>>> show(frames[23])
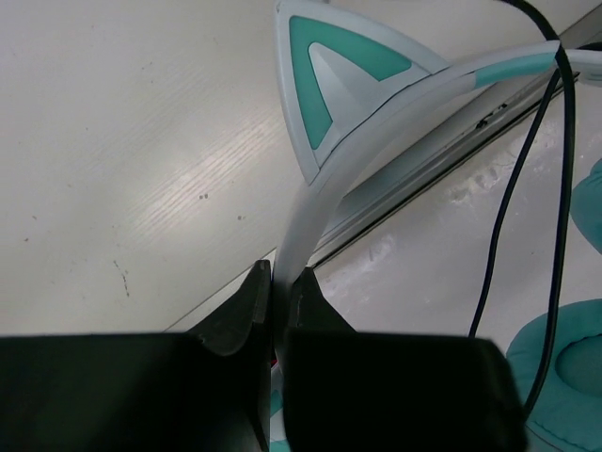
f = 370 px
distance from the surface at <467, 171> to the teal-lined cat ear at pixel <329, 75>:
29.0 centimetres
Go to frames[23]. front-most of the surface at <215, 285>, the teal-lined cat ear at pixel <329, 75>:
the teal-lined cat ear at pixel <329, 75>
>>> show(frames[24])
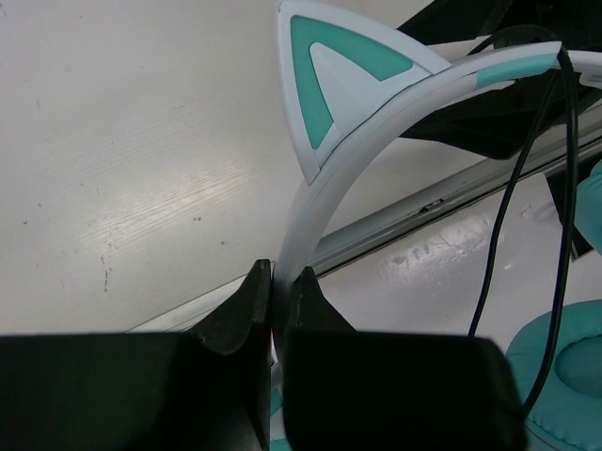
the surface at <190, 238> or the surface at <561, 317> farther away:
the surface at <190, 238>
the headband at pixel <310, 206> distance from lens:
11.4 centimetres
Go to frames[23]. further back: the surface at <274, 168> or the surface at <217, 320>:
the surface at <274, 168>
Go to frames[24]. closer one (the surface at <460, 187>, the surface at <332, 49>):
the surface at <332, 49>
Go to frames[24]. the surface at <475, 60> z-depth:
10.3 centimetres
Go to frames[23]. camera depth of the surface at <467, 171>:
35.2 centimetres
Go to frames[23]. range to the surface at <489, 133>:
35.2 centimetres
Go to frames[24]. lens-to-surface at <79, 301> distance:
42.5 centimetres
